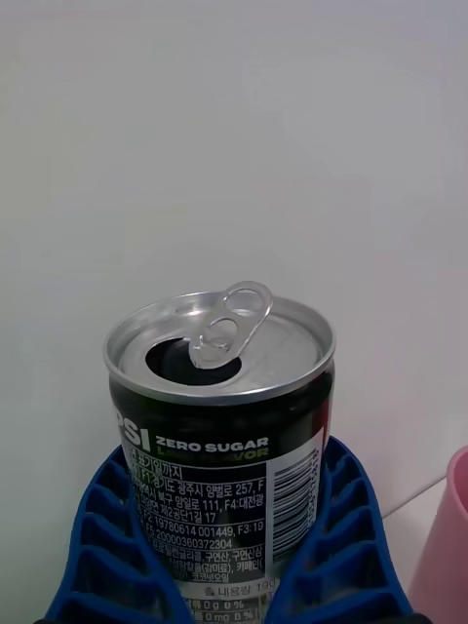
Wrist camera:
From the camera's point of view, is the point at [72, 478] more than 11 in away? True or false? false
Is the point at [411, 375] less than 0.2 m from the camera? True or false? false
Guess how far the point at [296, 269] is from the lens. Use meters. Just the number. 0.255
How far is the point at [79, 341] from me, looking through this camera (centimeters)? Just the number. 19.7
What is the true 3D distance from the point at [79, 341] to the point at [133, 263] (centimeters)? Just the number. 4.9
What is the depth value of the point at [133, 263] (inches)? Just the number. 7.8
